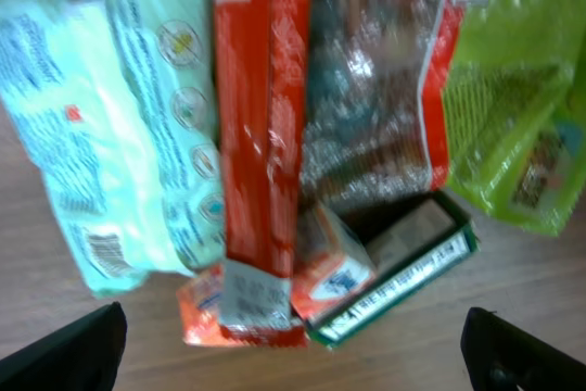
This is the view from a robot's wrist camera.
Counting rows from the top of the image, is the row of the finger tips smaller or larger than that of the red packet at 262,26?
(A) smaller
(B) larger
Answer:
(B)
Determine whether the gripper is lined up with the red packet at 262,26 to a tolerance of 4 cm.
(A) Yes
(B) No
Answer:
(B)
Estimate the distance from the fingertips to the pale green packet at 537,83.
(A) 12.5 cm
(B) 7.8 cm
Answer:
(A)
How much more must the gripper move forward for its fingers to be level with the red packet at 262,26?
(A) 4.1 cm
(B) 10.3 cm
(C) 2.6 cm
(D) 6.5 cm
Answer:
(A)
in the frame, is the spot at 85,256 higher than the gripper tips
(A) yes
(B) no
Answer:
(A)
